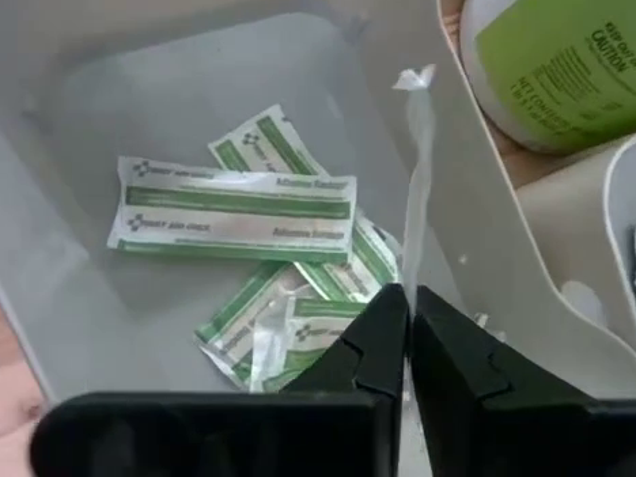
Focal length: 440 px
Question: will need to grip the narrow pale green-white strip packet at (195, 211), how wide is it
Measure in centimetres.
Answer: About 3.3 cm across.

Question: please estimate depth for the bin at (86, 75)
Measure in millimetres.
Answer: About 150 mm from the camera.

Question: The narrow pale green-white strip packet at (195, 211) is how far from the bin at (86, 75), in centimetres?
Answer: Straight line: 5.8 cm.

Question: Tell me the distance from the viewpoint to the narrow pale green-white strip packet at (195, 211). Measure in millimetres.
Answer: The depth is 162 mm.

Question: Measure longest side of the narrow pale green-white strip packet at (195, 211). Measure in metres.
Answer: I'd put the narrow pale green-white strip packet at (195, 211) at 0.084 m.

